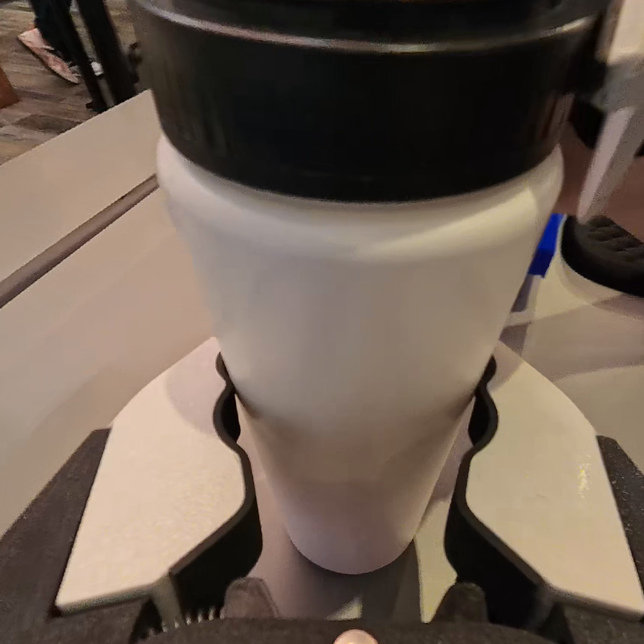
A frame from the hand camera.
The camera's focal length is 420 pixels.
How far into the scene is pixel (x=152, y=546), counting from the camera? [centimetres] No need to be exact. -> Around 6 cm
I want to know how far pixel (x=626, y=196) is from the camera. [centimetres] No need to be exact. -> Around 23 cm
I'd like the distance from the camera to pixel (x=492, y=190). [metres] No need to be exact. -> Around 0.06 m
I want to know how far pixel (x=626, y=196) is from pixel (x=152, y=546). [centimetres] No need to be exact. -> Around 28 cm
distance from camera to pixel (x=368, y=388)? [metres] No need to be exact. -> Around 0.08 m
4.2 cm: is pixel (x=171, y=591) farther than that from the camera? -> Yes
